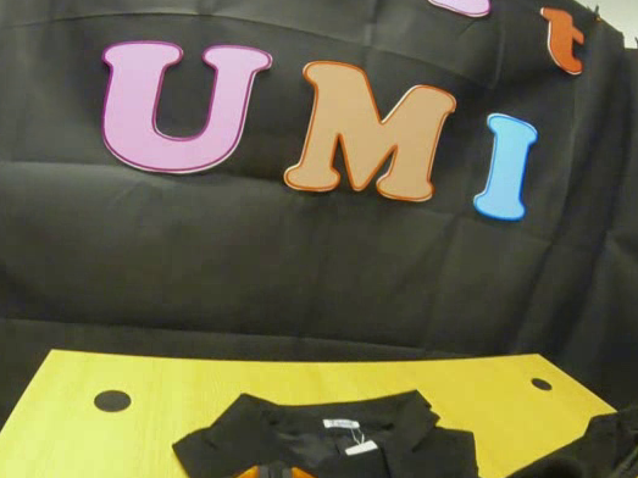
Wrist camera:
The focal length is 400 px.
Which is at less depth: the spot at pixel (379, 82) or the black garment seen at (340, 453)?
black garment seen at (340, 453)
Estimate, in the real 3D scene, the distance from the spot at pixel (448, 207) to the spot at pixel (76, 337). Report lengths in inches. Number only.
31.1
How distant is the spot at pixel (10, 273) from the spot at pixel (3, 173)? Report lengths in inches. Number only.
8.2
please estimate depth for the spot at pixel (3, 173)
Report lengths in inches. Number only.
19.9
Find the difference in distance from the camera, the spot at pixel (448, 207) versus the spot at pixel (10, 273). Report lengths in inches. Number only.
9.5
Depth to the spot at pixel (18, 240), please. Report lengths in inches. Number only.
20.8
